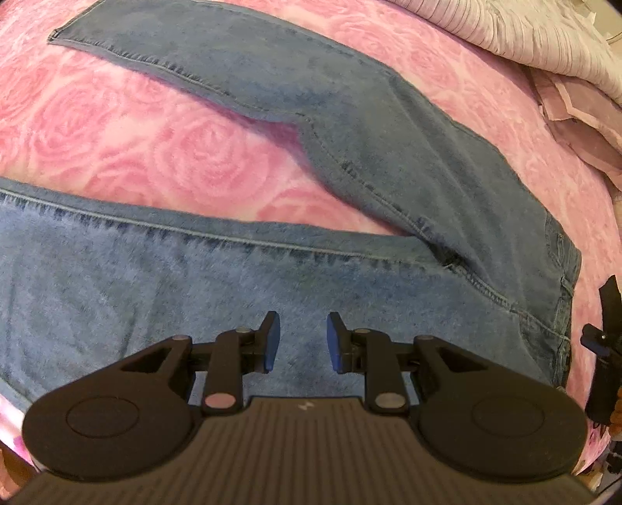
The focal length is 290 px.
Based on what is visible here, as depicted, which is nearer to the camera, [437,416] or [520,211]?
[437,416]

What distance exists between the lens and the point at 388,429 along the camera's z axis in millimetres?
52

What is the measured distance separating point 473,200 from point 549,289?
17.0cm

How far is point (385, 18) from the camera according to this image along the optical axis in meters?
0.36

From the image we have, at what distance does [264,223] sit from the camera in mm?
208

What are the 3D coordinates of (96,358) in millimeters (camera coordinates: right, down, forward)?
(-141, 73, 153)

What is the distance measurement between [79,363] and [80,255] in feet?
0.26

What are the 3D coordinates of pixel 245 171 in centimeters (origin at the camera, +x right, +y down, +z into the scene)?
(-4.6, -6.5, 22.9)

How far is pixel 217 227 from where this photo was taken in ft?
0.66

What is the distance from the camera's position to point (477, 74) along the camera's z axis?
392 millimetres

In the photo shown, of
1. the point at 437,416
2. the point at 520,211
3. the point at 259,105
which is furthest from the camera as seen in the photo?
the point at 520,211

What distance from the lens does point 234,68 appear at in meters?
0.26

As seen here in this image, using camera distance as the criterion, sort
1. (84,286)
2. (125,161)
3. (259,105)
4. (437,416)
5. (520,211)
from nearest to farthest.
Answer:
(437,416) < (84,286) < (125,161) < (259,105) < (520,211)

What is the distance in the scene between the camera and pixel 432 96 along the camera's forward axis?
328mm

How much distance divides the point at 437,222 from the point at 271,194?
14.9 centimetres

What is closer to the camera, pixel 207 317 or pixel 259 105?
pixel 207 317

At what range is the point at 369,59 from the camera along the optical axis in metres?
0.31

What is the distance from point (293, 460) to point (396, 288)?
186 millimetres

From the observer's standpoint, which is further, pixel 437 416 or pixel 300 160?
pixel 300 160

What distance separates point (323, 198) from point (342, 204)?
0.02m

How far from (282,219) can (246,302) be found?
0.07m

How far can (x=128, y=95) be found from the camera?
8.71 inches

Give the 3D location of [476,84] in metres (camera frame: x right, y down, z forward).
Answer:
(0.304, -0.292, 0.379)
